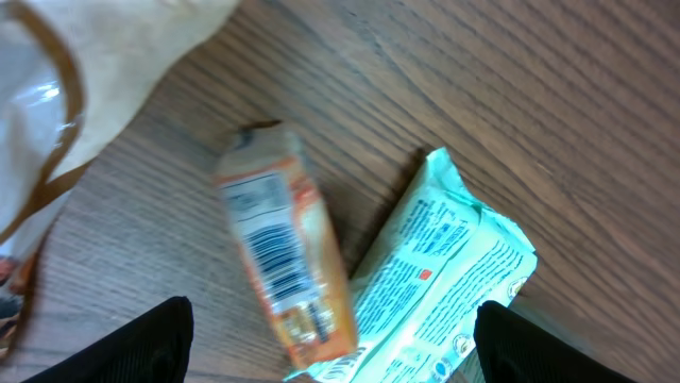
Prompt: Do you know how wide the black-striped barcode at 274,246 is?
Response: 1.3 centimetres.

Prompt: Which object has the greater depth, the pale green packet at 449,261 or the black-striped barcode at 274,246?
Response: The pale green packet.

